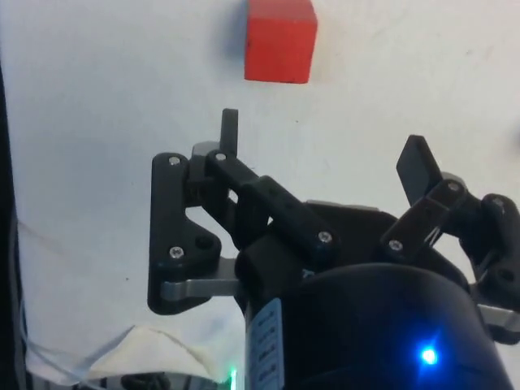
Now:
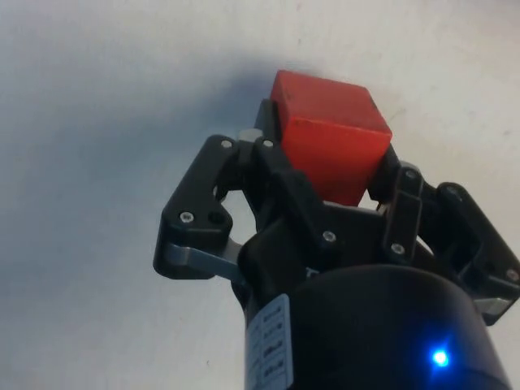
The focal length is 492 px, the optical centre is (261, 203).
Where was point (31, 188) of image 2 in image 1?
[101, 93]
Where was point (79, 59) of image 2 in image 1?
out of view
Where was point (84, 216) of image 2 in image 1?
[139, 119]
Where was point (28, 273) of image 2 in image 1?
[97, 167]
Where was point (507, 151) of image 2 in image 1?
[473, 71]
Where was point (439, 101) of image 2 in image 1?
[412, 25]
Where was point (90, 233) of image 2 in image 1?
[143, 134]
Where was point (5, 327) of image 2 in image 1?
[76, 215]
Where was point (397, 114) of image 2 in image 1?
[380, 36]
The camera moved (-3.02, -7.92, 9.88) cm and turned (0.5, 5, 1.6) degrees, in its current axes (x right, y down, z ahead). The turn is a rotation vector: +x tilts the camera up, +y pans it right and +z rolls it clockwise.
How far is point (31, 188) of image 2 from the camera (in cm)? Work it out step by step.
Match in image 1: (101, 93)
Lens distortion: small
Without the rotation = (101, 93) rotated by (-0.5, -5, -1.6) degrees = (49, 99)
Disparity in y = 99 - 188 = -89 px
Pixels from centre = 99 - 203 = -104 px
Depth = (focal length * move down - pixels from centre * move ahead) / disparity = (492 * (-7.92) - (-104) * 9.88) / (-89) = (-3896.64 - (-1027.52)) / (-89) = -2869.12 / (-89) = 32.2 cm
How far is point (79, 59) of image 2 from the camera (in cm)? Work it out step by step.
Match in image 1: out of view, so can't triangulate
Estimated depth ≈ 27.6 cm
